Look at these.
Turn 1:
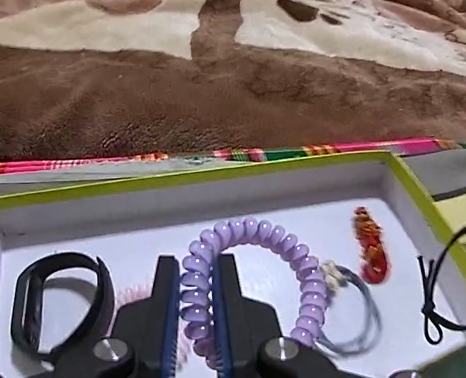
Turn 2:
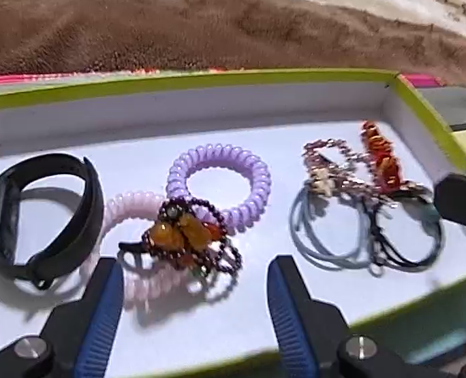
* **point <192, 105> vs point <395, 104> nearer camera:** point <192, 105>
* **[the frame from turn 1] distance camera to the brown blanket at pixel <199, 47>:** 58.1 cm
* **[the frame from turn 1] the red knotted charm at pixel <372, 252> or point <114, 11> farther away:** point <114, 11>
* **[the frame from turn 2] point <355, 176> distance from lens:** 23.6 cm
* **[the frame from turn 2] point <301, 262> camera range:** 19.5 cm
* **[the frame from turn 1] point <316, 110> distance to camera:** 51.6 cm
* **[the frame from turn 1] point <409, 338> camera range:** 22.1 cm
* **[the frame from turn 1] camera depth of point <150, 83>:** 47.3 cm
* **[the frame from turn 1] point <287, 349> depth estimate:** 7.9 cm
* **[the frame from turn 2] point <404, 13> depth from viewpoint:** 60.1 cm
